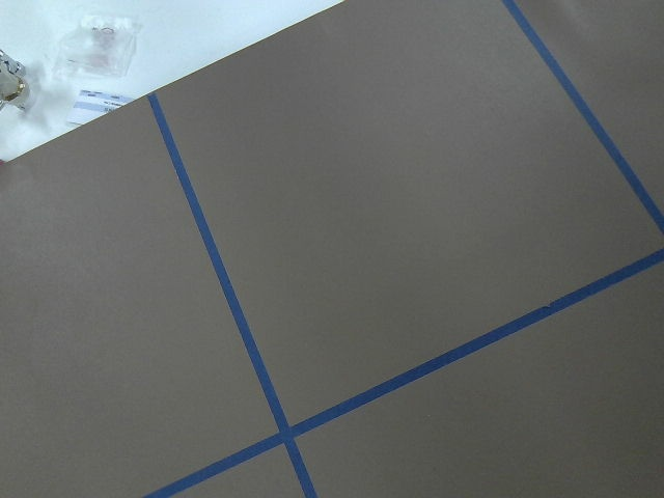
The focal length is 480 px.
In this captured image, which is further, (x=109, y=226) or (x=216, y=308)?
(x=109, y=226)

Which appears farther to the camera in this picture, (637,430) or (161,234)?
(161,234)

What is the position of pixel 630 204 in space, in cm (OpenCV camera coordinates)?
(28.5, -4.4, 46.0)

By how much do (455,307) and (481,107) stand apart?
211 millimetres

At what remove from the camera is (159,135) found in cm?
53.8

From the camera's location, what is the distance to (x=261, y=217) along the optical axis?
50.1 centimetres

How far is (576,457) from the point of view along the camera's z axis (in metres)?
0.42

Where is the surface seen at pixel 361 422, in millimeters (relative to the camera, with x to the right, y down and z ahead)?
(27, 158, 443)

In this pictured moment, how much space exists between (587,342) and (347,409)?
8.95 inches

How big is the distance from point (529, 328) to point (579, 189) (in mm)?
146

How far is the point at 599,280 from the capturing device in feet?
1.47

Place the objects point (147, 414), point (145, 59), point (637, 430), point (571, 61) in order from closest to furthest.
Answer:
point (637, 430) → point (147, 414) → point (571, 61) → point (145, 59)

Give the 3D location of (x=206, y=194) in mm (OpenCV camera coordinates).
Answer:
(-133, -60, 514)

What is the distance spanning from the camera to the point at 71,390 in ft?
1.58

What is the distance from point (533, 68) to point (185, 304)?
0.44 m

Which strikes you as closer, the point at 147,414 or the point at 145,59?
the point at 147,414

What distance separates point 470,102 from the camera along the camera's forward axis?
0.50 m

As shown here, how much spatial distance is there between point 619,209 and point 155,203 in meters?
0.47

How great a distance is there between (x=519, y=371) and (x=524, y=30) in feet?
1.17

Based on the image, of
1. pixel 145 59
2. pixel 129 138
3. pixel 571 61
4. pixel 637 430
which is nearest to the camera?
pixel 637 430

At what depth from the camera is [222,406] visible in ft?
1.51

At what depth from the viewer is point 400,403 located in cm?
44.3

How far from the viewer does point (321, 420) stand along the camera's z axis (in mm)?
448
